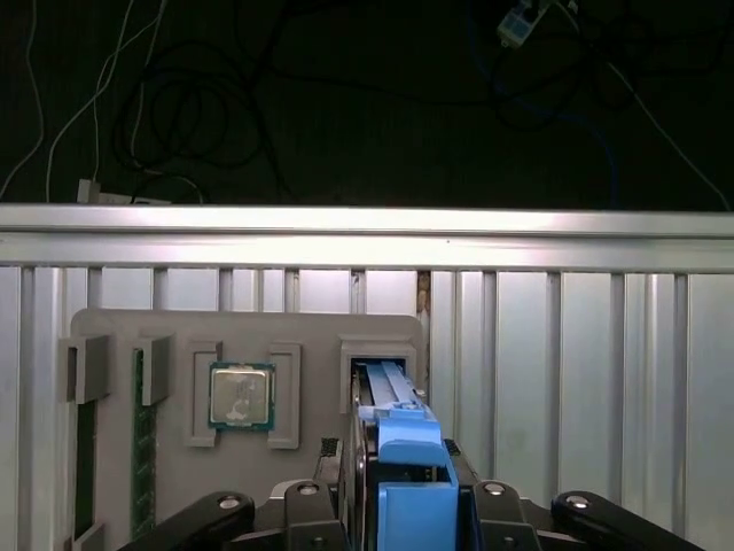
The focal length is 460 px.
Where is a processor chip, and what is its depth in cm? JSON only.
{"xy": [241, 387], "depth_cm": 25.2}
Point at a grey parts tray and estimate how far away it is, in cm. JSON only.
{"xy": [133, 362], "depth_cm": 23.9}
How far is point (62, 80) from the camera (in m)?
1.106
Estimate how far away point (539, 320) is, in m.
0.276
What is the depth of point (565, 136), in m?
1.115
